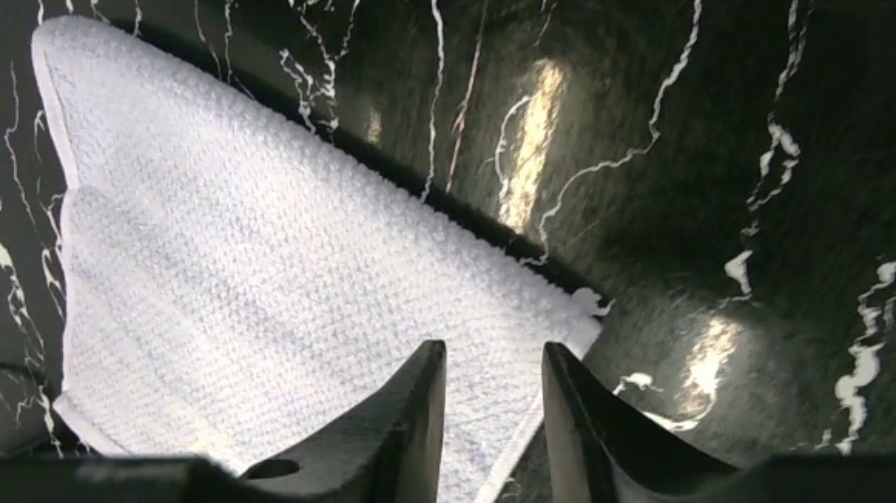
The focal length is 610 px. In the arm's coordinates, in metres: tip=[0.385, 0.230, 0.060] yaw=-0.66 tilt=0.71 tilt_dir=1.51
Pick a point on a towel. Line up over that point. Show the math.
Towel: pixel (255, 280)
Going straight down, the gripper lands at: (548, 306)
Error right in the picture ≈ -0.130 m
Error up in the picture ≈ -0.011 m (as if seen from straight overhead; perspective puts the point's pixel above the landing spot)
Picture right, in the arm's axes = (cos(yaw), sin(yaw)) = (cos(-0.66), sin(-0.66)) = (0.790, -0.613)
Picture up, in the arm's axes = (-sin(yaw), cos(yaw)) = (0.613, 0.790)
Move = error right × picture right + error up × picture up = -0.130 × (0.790, -0.613) + (-0.011) × (0.613, 0.790) = (-0.109, 0.071) m
New position = tip + move = (0.385, 0.230) + (-0.109, 0.071) = (0.276, 0.301) m
Distance to move = √((-0.109)² + 0.071²) = 0.130 m
Lined up already (within 0.02 m)? 0.130 ≥ 0.02, so no
